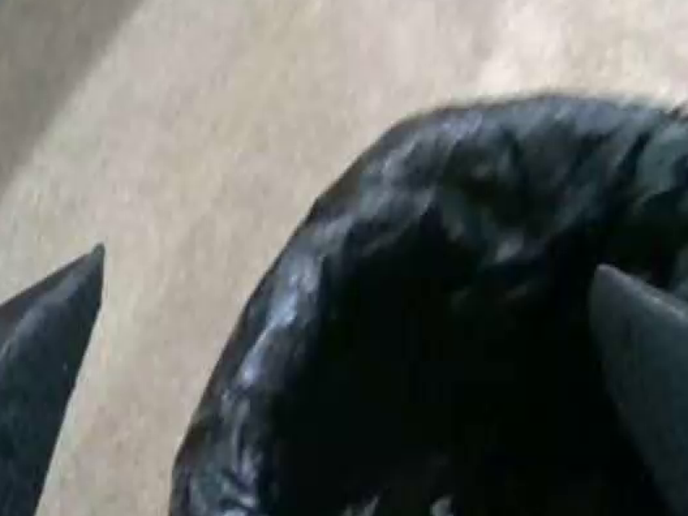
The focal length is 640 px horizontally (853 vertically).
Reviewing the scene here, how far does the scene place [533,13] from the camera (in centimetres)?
68.5

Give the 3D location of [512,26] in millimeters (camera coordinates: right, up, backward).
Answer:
(171, 177, -671)

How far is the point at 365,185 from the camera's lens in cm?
20.5

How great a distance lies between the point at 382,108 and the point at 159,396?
284 mm

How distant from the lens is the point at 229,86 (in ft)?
1.863

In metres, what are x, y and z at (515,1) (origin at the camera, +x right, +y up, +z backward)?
(0.178, 0.201, -0.688)

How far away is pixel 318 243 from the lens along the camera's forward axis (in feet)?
0.633

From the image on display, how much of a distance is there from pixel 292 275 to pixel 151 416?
0.925 ft

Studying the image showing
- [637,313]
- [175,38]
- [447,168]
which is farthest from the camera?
[175,38]

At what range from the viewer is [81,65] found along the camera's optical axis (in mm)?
545

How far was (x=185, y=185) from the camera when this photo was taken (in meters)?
0.515

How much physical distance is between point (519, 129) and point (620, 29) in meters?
0.553

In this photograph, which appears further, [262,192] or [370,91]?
[370,91]

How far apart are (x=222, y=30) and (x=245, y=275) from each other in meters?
0.202

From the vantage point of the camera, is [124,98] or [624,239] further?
[124,98]

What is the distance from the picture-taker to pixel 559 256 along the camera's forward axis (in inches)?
9.48

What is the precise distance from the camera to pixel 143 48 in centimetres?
56.7

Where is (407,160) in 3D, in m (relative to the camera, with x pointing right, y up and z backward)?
(0.020, 0.024, -0.212)

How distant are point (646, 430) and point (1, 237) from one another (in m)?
0.464

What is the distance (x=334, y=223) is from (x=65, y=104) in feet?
1.348

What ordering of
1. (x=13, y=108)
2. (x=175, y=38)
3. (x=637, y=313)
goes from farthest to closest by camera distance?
(x=175, y=38) > (x=13, y=108) > (x=637, y=313)

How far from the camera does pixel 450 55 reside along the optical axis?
2.084 ft
